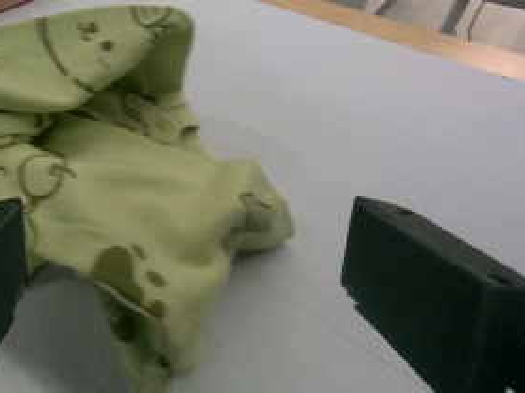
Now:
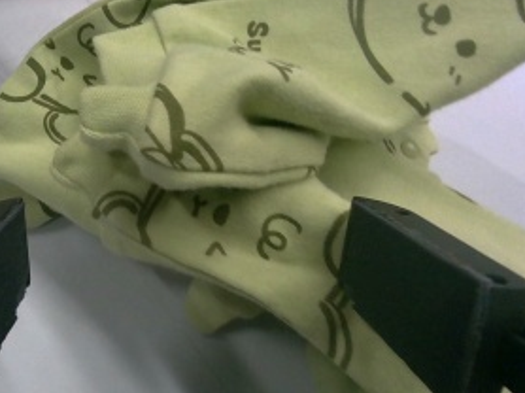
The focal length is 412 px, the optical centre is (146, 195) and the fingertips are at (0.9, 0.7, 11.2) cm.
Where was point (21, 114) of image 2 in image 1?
out of view
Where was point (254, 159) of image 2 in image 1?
out of view
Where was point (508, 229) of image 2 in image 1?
[195, 158]
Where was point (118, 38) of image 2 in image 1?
out of view
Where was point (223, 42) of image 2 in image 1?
out of view
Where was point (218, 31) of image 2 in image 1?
out of view
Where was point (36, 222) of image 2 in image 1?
out of view
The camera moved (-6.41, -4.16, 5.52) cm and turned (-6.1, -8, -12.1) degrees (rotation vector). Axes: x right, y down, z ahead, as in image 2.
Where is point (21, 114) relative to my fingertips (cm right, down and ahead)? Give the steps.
Same point in image 1: out of view, so can't triangulate
Depth ≈ 15.8 cm
Right of the camera = (x − centre x) × depth ÷ focal length = (21 − 146) × 15.8 ÷ 412 = -4.8 cm
Down from the camera = (y − centre y) × depth ÷ focal length = (114 − 195) × 15.8 ÷ 412 = -3.1 cm
Offset = (right, down, depth) − fingertips = (-4.8, -3.1, 15.8) − (0.9, 0.7, 11.2) = (-5.7, -3.8, 4.6) cm
Would closing now pinch that exact spot? no
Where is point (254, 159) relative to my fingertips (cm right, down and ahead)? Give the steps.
Same point in image 1: out of view, so can't triangulate
Depth ≈ 9.8 cm
Right of the camera = (x − centre x) × depth ÷ focal length = (254 − 146) × 9.8 ÷ 412 = 2.6 cm
Down from the camera = (y − centre y) × depth ÷ focal length = (159 − 195) × 9.8 ÷ 412 = -0.9 cm
Offset = (right, down, depth) − fingertips = (2.6, -0.9, 9.8) − (0.9, 0.7, 11.2) = (1.7, -1.6, -1.4) cm
Would closing now pinch that exact spot? no
